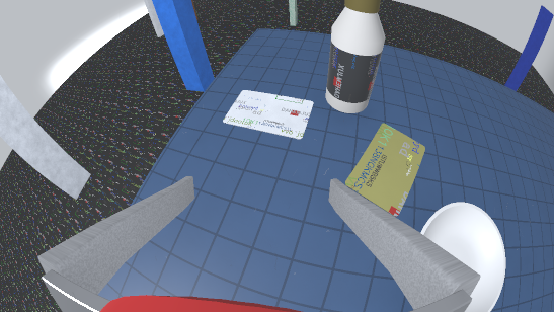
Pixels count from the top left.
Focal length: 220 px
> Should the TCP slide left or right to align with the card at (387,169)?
Right.
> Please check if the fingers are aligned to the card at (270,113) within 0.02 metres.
No.
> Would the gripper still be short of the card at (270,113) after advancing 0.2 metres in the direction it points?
No.
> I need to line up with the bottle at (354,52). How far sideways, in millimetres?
Right: 77 millimetres.
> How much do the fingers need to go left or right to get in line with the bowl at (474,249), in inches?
Right: 7.1 inches.
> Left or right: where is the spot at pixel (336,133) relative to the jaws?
Right.
